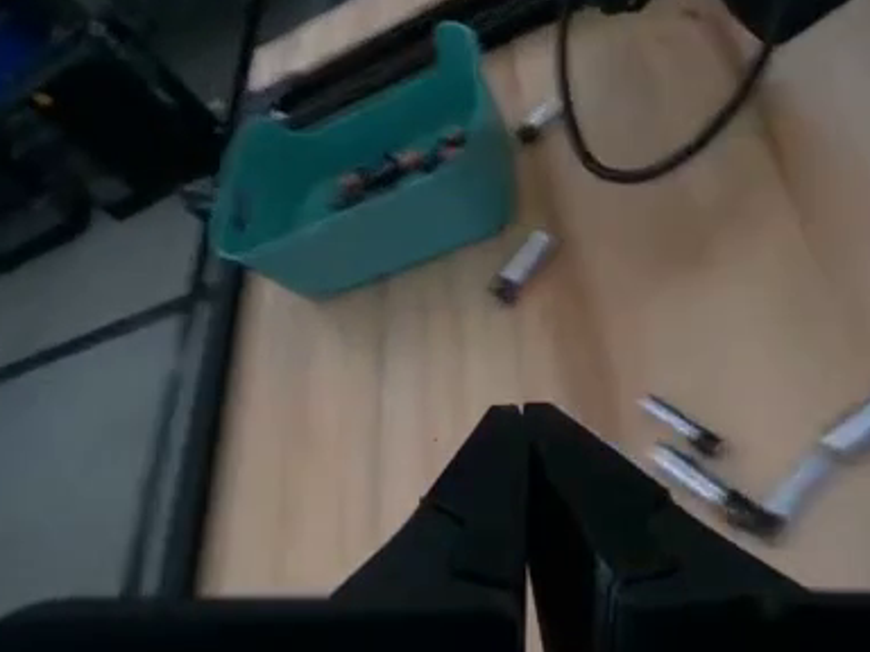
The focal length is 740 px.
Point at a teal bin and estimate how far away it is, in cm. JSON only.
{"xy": [325, 250], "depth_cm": 47.0}
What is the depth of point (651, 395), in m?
0.369
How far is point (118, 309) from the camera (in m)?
2.241
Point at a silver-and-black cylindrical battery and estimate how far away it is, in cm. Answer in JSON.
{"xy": [540, 245], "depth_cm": 44.5}
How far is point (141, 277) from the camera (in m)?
2.271
